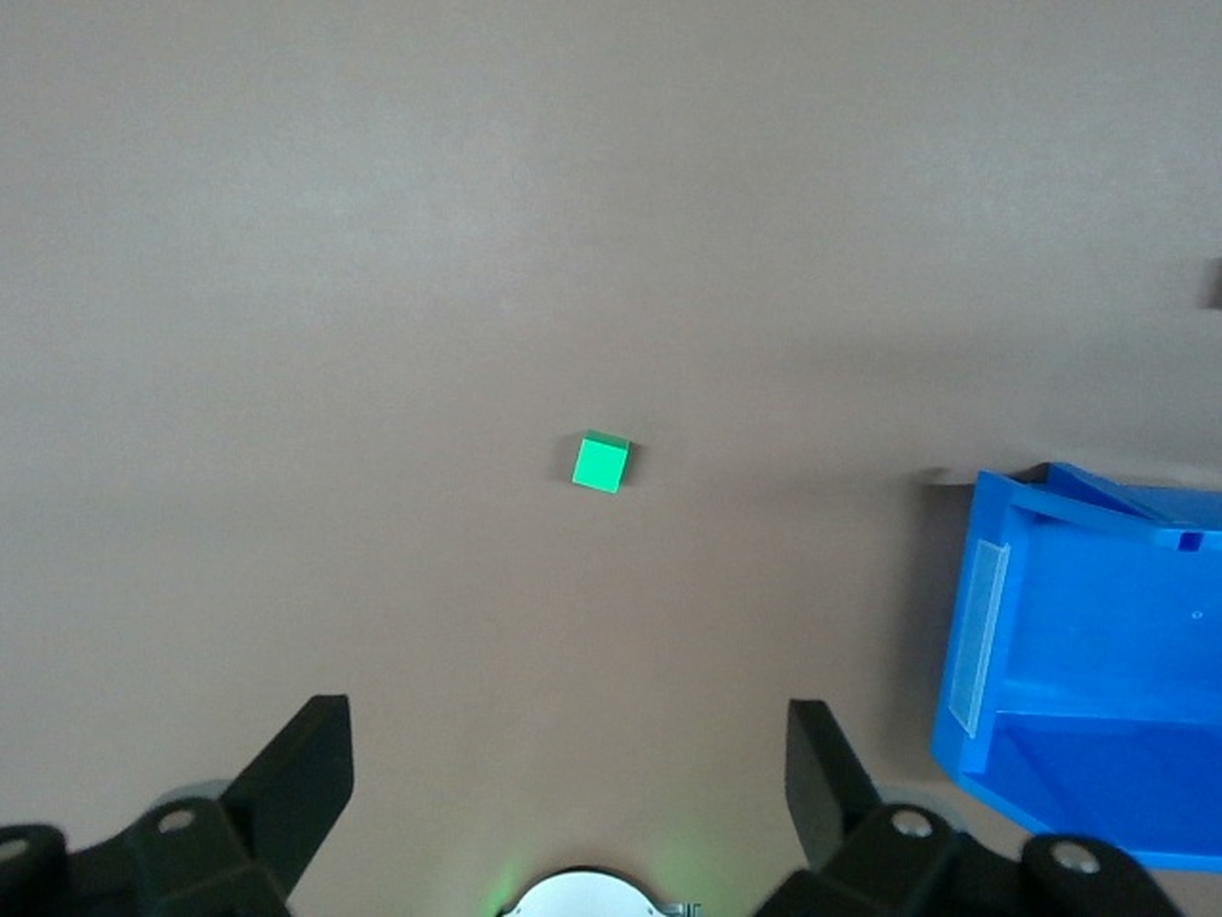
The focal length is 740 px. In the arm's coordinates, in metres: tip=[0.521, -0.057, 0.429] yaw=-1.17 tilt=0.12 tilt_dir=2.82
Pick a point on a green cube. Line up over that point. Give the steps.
Green cube: pixel (604, 453)
Where the gripper would land: (645, 450)
Error right in the picture ≈ -0.029 m
Error up in the picture ≈ 0.003 m
Picture right, in the arm's axes = (cos(yaw), sin(yaw)) = (cos(-1.17), sin(-1.17)) = (0.390, -0.921)
Picture up, in the arm's axes = (-sin(yaw), cos(yaw)) = (0.921, 0.390)
Move = error right × picture right + error up × picture up = -0.029 × (0.390, -0.921) + 0.003 × (0.921, 0.390) = (-0.009, 0.028) m
New position = tip + move = (0.521, -0.057) + (-0.009, 0.028) = (0.512, -0.029) m
Distance to move = √((-0.009)² + 0.028²) = 0.029 m
Lined up before the move (within 0.02 m)? 0.029 ≥ 0.02, so no
